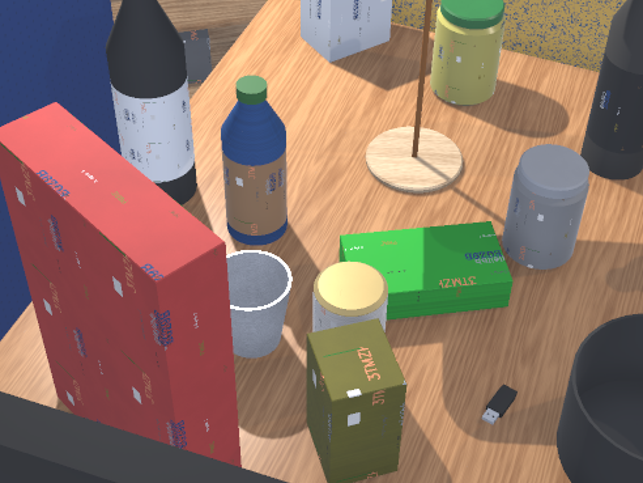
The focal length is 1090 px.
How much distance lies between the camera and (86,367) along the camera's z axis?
35.56 inches

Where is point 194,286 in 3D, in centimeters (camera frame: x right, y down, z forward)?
(-8.4, 2.9, 72.8)

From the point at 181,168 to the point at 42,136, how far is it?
377 mm

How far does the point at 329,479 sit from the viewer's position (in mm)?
940

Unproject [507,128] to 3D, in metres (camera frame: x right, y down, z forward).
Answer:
(0.227, -0.137, 1.313)

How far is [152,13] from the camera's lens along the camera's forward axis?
1.056 meters

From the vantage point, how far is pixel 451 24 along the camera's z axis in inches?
50.11

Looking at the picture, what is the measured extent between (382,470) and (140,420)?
22.3cm

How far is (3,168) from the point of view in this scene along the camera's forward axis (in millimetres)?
816

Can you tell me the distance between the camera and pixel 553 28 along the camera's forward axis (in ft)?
4.547

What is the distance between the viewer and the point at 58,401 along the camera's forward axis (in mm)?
1017

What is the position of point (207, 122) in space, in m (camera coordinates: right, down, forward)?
(-0.135, -0.141, 1.311)

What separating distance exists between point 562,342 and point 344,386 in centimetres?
29.9

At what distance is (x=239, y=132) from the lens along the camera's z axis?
1.070 meters

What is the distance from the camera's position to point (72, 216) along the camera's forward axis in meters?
0.755

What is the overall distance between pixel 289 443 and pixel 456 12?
1.837ft
